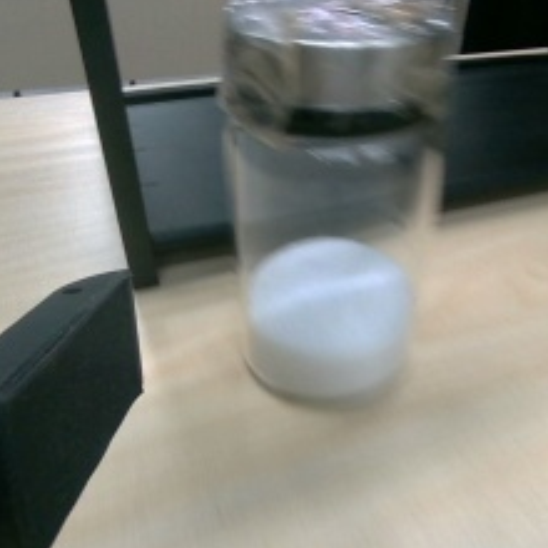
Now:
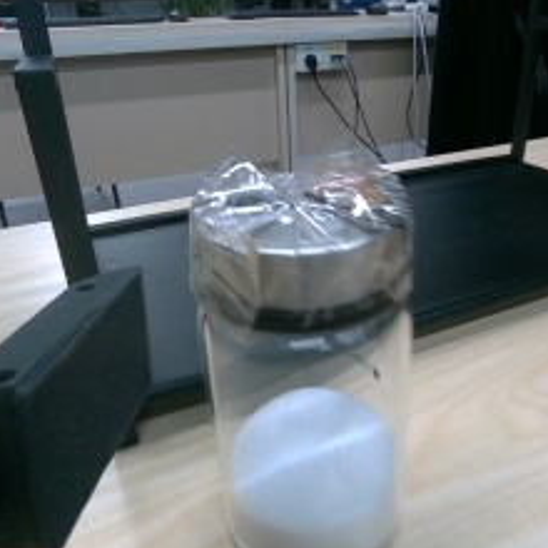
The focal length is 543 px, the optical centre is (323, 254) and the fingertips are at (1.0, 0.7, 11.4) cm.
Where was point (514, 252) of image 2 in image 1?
[543, 142]
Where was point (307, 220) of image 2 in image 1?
[346, 21]
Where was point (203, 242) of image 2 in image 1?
[237, 38]
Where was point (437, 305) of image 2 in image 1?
[462, 181]
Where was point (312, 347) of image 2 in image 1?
[342, 159]
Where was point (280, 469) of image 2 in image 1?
[299, 301]
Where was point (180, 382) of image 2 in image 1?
[205, 229]
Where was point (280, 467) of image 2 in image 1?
[299, 299]
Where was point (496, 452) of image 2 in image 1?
[508, 314]
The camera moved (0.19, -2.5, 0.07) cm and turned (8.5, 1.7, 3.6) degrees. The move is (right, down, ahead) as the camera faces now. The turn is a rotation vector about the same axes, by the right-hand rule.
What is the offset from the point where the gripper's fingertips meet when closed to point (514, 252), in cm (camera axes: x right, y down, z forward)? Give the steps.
Same point in image 1: (543, 142)
Lens distortion: small
Without the rotation = (543, 142) rotated by (-8.5, -1.7, -3.6) degrees = (515, 212)
Parallax in y = 212 − 252 = -40 px
Pixels from centre = 212 − 254 = -42 px
Depth = (focal length × move down − pixels from centre × move ahead) / parallax = (543 × (-2.5) − (-42) × 0.07) / (-40) = (-1357.5 − (-2.94)) / (-40) = -1354.56 / (-40) = 33.9 cm
Right of the camera = (x − centre x) × depth / focal length = (514 − 323) × 33.9 / 543 = 11.9 cm
Down from the camera = (y − centre y) × depth / focal length = (252 − 254) × 33.9 / 543 = -0.1 cm
From the fingertips = (right, down, depth) − fingertips = (11.9, -0.1, 33.9) − (1.0, 0.7, 11.4) = (10.9, -0.8, 22.5) cm
Between the fingers? no
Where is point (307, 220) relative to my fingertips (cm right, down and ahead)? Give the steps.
Same point in image 1: (346, 21)
Lens distortion: small
Without the rotation = (346, 21) rotated by (-8.5, -1.7, -3.6) degrees = (318, 111)
Parallax in y = 111 − 220 = -109 px
Pixels from centre = 111 − 254 = -143 px
Depth = (focal length × move down − pixels from centre × move ahead) / parallax = (543 × (-2.5) − (-143) × 0.07) / (-109) = (-1357.5 − (-10.01)) / (-109) = -1347.49 / (-109) = 12.4 cm
Right of the camera = (x − centre x) × depth / focal length = (307 − 323) × 12.4 / 543 = -0.4 cm
Down from the camera = (y − centre y) × depth / focal length = (220 − 254) × 12.4 / 543 = -0.8 cm
From the fingertips = (right, down, depth) − fingertips = (-0.4, -0.8, 12.4) − (1.0, 0.7, 11.4) = (-1.4, -1.5, 1.0) cm
Between the fingers? maybe
